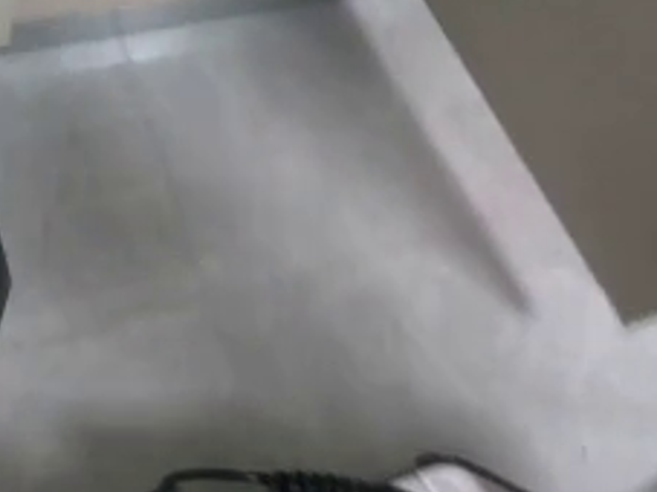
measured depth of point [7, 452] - 744 millimetres
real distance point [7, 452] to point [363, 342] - 329 millimetres
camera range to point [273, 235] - 876 millimetres
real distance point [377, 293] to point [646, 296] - 242 millimetres
